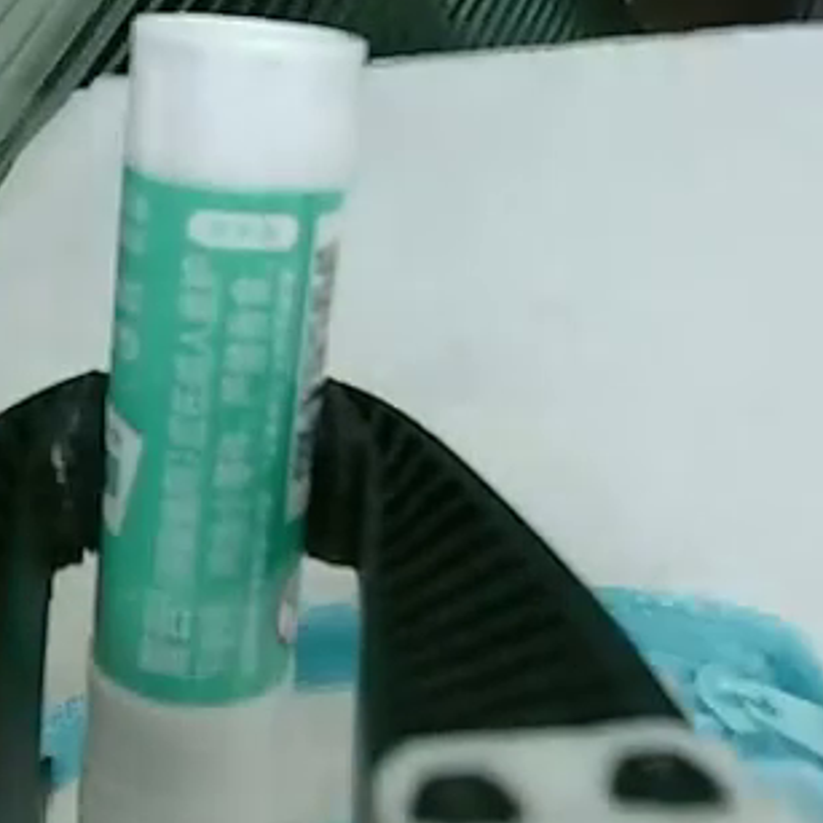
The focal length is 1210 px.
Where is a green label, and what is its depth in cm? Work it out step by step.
Pixel: (226, 274)
Edges: (189, 700), (231, 192)
Size in pixels = √((231 - 189)² + (700 - 192)²) = 510 px
Physical size ≈ 5.6 cm
Depth = focal length × physical size / size in pixels = 1210 × 5.6 / 510 = 13.3 cm
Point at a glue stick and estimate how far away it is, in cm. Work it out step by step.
Pixel: (242, 108)
Edges: (109, 443), (309, 457)
Size in pixels = √((309 - 109)² + (457 - 443)²) = 200 px
Physical size ≈ 2.1 cm
Depth = focal length × physical size / size in pixels = 1210 × 2.1 / 200 = 12.7 cm
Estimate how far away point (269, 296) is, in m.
0.12
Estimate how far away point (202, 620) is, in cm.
13.0
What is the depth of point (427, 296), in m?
0.49
